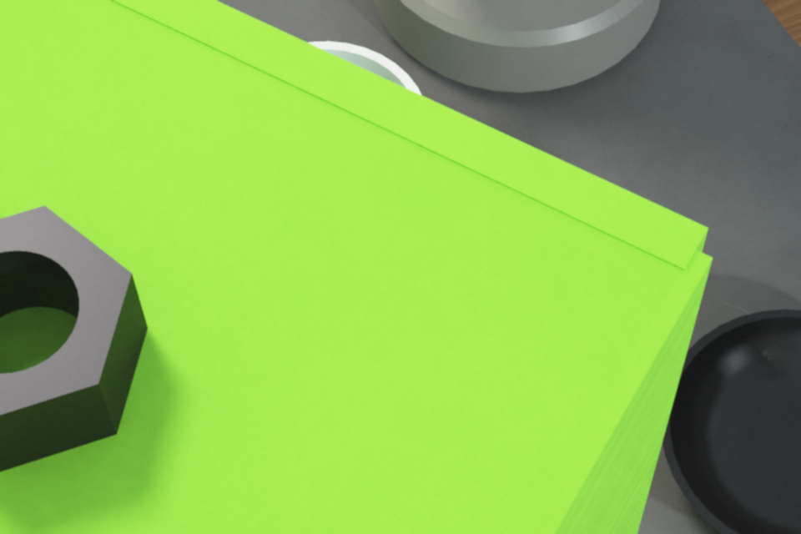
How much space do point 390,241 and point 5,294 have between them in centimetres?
7.3

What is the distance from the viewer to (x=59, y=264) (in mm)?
305

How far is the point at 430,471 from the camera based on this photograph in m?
0.306

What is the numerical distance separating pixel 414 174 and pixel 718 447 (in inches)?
10.24

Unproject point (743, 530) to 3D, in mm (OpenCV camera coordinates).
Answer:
(108, 83, 543)

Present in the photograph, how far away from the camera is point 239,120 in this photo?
34.6cm

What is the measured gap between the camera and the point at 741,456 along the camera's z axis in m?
0.563

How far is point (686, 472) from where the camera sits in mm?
550

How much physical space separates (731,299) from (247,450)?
323 millimetres

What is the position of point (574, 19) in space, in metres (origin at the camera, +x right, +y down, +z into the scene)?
(0.062, -0.089, 0.618)

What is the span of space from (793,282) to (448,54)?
0.149 metres

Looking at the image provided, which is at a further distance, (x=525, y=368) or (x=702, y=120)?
(x=702, y=120)

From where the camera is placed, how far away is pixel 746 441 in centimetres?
56.6

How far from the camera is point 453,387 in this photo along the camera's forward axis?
1.031 ft

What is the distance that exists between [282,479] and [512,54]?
34.1 cm

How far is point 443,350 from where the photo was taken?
31.8 cm

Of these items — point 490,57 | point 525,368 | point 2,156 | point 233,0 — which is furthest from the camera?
point 233,0

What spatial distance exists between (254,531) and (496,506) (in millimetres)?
43

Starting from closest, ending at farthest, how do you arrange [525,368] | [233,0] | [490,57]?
1. [525,368]
2. [490,57]
3. [233,0]

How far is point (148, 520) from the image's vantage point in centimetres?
30.2

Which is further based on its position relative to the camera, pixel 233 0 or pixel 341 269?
pixel 233 0

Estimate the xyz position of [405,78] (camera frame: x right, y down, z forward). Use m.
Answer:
(0.001, -0.058, 0.527)
